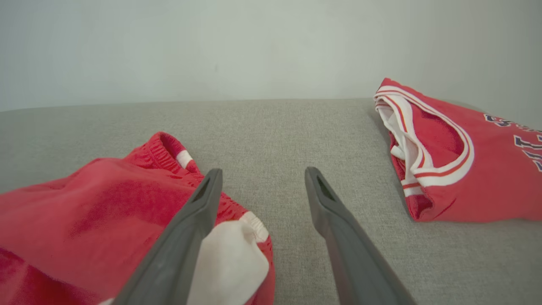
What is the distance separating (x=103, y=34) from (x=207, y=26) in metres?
0.24

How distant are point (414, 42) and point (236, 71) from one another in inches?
15.50

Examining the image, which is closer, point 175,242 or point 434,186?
point 175,242

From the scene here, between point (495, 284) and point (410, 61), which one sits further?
point (410, 61)

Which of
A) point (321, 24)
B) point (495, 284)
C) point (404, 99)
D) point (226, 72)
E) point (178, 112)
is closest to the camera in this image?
point (495, 284)

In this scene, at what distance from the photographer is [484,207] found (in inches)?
6.62

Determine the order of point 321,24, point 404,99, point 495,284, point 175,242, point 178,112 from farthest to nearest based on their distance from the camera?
point 321,24, point 178,112, point 404,99, point 495,284, point 175,242

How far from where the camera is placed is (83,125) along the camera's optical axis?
31.2 cm

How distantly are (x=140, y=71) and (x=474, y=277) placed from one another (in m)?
0.67

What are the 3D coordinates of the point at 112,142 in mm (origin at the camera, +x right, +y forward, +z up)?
(-212, 271, 33)

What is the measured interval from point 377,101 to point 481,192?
0.503ft

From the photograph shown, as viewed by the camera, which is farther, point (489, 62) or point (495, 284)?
point (489, 62)

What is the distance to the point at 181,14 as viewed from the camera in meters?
0.42

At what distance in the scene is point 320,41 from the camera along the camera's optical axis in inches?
17.23

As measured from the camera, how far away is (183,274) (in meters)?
0.06

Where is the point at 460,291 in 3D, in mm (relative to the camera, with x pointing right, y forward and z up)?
(136, 140, -90)

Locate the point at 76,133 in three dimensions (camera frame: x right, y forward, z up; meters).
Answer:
(-0.289, 0.296, 0.050)

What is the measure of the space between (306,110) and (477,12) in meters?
0.42

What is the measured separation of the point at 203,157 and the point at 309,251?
6.12 inches

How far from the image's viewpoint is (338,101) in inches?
13.63

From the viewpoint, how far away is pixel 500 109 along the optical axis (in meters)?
0.50

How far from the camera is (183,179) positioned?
193 mm

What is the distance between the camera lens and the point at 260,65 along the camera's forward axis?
1.568 ft
